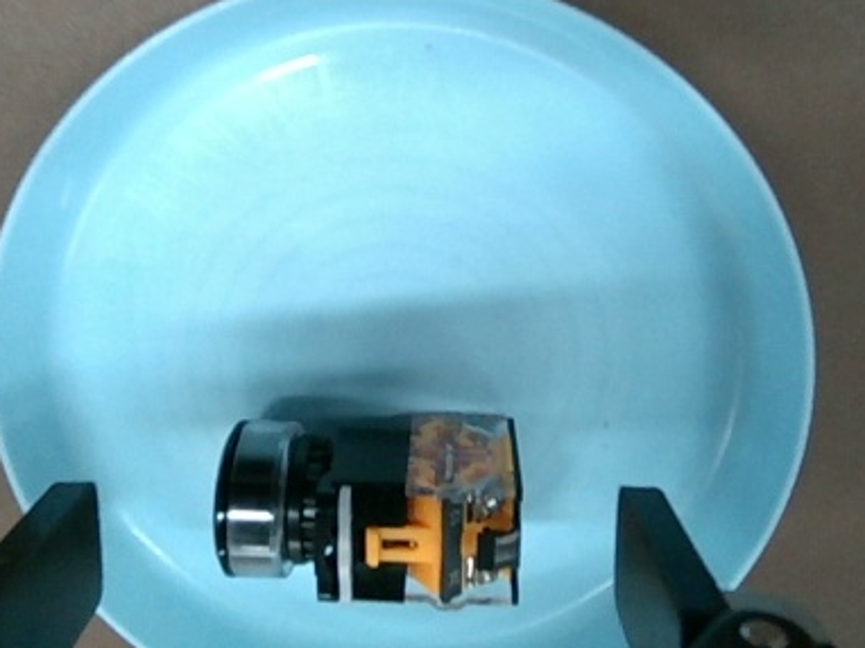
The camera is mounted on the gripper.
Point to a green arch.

not in the image

For the orange switch at (372, 515), what's the left/right correction for the gripper? Use cm.

0.2 to the right

Find the light blue plate and give the pixel.

(386, 171)

